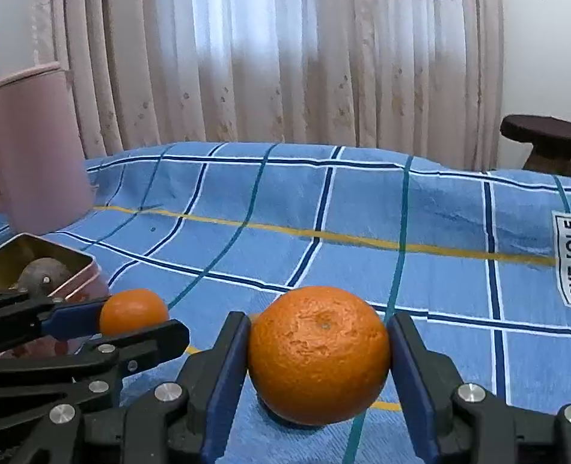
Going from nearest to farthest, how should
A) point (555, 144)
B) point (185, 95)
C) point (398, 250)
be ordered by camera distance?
1. point (398, 250)
2. point (185, 95)
3. point (555, 144)

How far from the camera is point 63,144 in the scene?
0.413 m

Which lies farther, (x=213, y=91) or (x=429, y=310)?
(x=213, y=91)

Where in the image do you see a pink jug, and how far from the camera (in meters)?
(23, 154), 0.375 meters

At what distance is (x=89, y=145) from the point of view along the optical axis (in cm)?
92.7

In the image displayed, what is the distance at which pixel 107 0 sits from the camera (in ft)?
2.711

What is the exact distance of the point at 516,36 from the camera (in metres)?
1.766

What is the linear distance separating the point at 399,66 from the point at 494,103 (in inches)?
36.44

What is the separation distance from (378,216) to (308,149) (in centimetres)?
12.0

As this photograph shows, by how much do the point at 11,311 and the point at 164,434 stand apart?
13.1 cm

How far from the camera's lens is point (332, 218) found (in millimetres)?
337

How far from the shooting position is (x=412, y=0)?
1.400 meters

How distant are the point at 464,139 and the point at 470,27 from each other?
2.227 ft

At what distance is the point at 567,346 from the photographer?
0.591ft

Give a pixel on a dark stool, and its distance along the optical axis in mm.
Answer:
(552, 133), 1422 mm

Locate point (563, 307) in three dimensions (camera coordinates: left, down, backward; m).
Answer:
(-0.205, 0.058, -0.213)

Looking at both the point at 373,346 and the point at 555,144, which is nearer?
the point at 373,346

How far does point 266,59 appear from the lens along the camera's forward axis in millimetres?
1176

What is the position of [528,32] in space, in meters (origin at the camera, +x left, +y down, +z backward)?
(-1.498, -1.261, -1.696)
